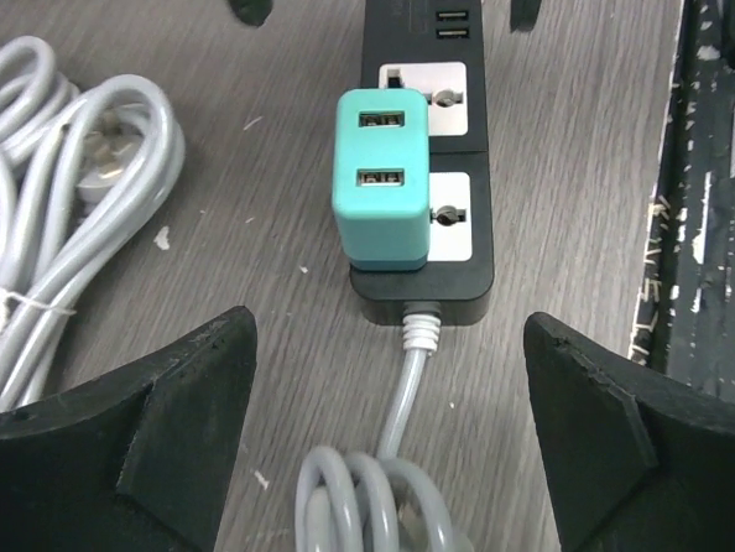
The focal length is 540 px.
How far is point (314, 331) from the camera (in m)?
0.20
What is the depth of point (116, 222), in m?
0.19
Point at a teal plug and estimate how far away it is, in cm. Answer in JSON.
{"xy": [381, 167], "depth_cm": 14.0}
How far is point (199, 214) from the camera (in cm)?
22.6
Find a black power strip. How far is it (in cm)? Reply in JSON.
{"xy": [422, 41], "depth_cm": 21.3}
